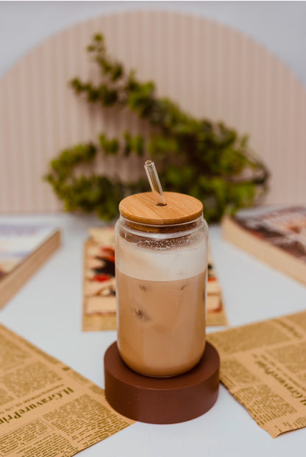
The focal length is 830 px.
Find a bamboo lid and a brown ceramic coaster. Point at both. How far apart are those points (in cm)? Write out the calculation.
Bamboo lid: pixel (161, 213), depth ≈ 66.9 cm
Brown ceramic coaster: pixel (162, 389), depth ≈ 68.5 cm
Difference in the image plane ≈ 14.6 cm
Depth difference = 68.5 − 66.9 = 1.6 cm
Straight-line distance = √(difference in the image plane² + depth difference²) = √(14.6² + 1.6²) = 14.7 cm
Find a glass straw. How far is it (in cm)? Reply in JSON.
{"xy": [154, 183], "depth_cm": 68.2}
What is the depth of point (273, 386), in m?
0.737
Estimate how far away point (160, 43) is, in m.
1.170
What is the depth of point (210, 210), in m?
1.136
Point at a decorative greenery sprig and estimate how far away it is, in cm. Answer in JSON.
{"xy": [168, 145], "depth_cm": 113.9}
